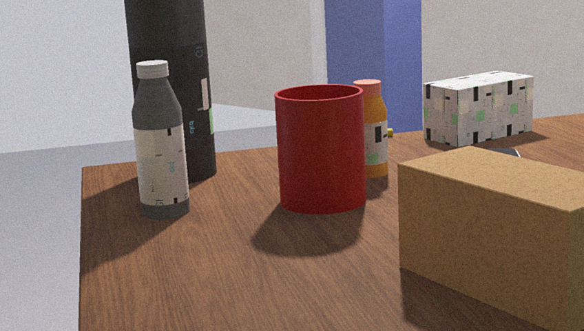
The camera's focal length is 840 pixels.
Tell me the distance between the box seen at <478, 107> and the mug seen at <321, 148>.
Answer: 32.4 centimeters
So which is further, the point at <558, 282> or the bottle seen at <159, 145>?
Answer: The bottle seen at <159, 145>
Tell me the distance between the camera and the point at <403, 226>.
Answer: 66.7 centimeters
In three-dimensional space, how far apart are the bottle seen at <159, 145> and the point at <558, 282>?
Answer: 41.2 centimeters
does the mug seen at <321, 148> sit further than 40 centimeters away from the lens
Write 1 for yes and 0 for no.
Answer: 1
